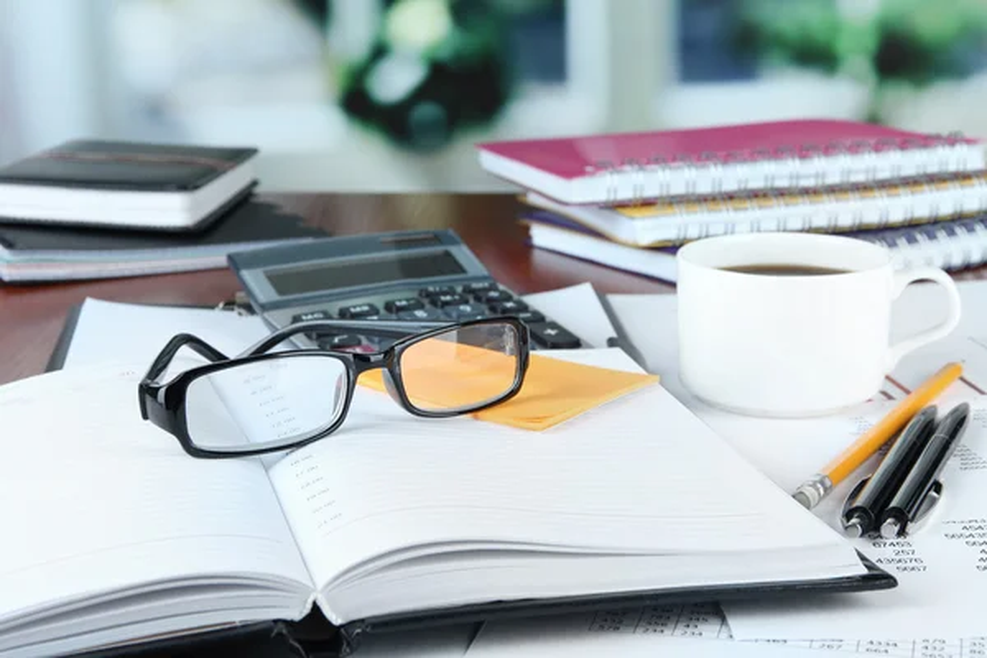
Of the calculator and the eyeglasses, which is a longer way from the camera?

calculator

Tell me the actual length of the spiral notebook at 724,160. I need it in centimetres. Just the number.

20.7

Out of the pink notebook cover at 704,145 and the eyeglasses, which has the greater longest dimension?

pink notebook cover

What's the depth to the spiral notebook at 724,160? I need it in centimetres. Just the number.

79.8

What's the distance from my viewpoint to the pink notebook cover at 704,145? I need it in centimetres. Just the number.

84.6

